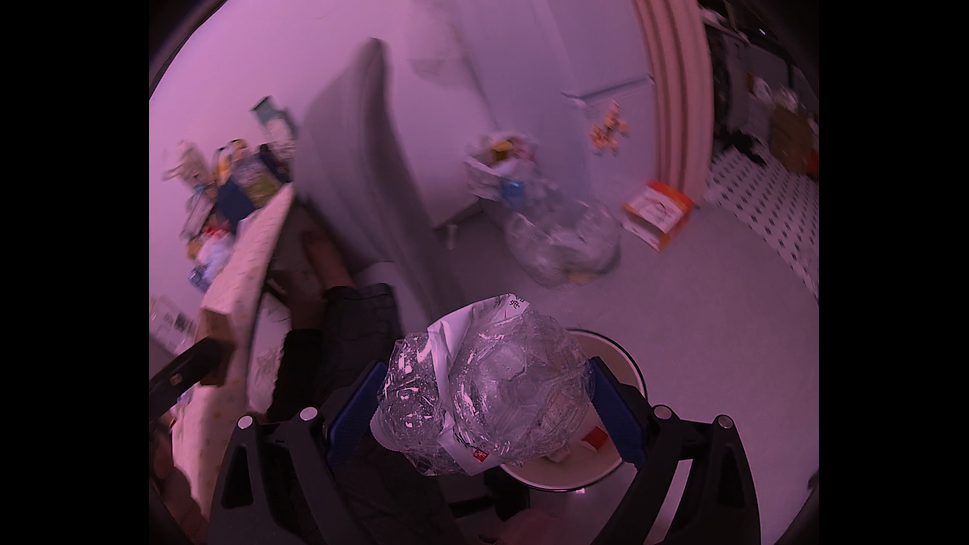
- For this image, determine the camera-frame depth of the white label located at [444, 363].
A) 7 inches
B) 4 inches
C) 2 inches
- B
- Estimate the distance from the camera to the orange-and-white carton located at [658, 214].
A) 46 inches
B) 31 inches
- B
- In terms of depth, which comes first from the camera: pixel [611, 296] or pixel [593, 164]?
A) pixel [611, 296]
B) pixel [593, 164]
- B
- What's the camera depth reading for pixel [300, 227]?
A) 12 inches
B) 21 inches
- B
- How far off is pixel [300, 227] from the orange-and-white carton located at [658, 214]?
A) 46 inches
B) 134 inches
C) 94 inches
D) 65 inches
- A
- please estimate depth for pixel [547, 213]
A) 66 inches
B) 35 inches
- B
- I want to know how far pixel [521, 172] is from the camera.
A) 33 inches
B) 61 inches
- A
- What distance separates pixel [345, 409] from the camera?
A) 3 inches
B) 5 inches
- A
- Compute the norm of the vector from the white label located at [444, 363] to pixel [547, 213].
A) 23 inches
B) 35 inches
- B
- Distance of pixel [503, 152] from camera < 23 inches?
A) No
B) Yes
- A
